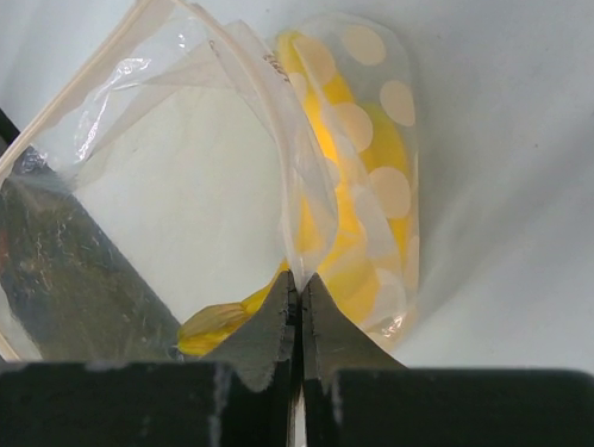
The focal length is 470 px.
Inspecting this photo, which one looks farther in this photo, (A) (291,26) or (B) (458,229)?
(A) (291,26)

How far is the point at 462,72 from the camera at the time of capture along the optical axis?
28.8 cm

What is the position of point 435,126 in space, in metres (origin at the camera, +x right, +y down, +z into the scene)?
(0.089, -0.062, 0.298)

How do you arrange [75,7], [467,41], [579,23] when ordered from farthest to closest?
[75,7], [467,41], [579,23]

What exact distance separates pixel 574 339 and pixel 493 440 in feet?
0.944

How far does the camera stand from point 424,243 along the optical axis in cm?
30.6

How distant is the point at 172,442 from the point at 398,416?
0.051 feet

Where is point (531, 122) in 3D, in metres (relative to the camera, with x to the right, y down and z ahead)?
(0.139, -0.060, 0.273)

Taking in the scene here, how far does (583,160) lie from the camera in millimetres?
262

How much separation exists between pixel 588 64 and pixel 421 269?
153 mm

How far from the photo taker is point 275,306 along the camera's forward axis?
10.9 centimetres

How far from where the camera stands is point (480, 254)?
0.291 metres

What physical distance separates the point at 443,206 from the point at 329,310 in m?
0.213

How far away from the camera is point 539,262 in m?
0.275

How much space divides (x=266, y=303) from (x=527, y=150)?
0.226 metres

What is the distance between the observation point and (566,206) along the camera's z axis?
26.7cm

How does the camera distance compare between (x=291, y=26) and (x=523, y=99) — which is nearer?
(x=523, y=99)

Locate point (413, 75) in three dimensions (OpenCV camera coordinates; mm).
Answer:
(76, -96, 302)

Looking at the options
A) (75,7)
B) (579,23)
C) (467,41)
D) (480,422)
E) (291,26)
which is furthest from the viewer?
(75,7)

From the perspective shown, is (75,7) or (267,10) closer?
(267,10)

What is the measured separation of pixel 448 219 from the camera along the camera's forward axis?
29.8 centimetres

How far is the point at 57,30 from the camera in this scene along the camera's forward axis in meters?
0.447
